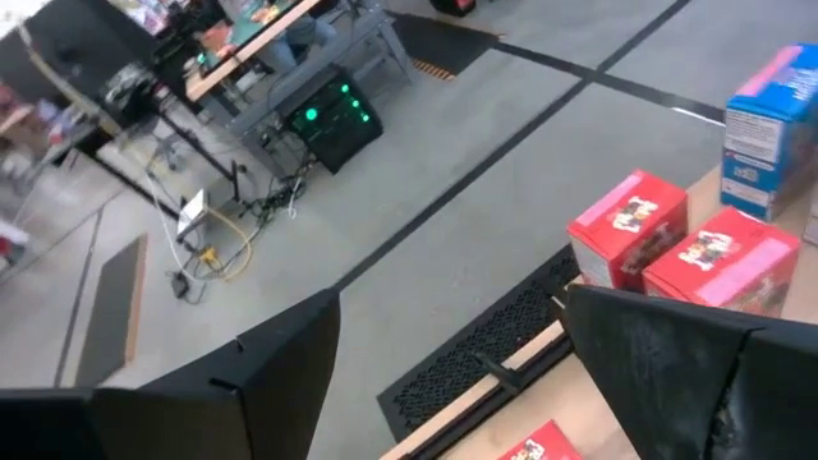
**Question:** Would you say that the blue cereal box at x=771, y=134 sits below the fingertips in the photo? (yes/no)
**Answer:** no

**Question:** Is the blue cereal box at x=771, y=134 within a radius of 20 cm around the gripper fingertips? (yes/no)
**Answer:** no

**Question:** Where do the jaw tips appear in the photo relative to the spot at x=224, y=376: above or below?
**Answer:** above

